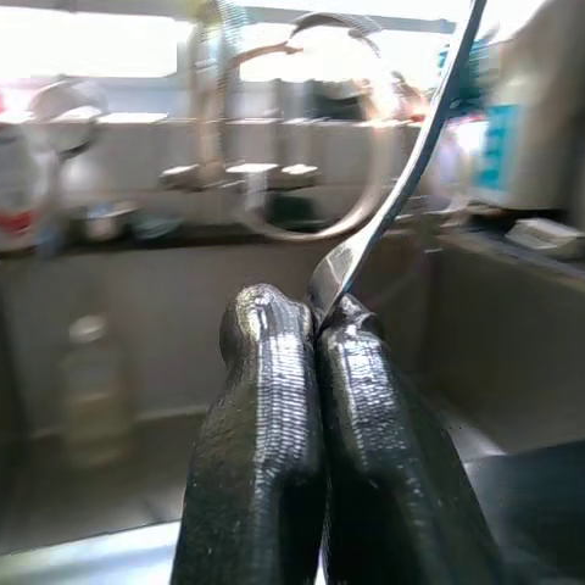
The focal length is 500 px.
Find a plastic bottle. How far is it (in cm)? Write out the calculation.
Position in the image: (98, 413)
Edges: (64, 391), (126, 390)
Size in the image = √((126 − 64)² + (391 − 390)²) = 62 px
Actual size ≈ 6.3 cm
Depth = focal length × actual size / size in the image = 500 × 6.3 / 62 = 50.8 cm
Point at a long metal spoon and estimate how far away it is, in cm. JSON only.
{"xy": [326, 287], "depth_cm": 9.7}
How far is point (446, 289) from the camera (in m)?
0.613
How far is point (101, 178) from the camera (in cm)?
55.7
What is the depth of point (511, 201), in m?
0.592
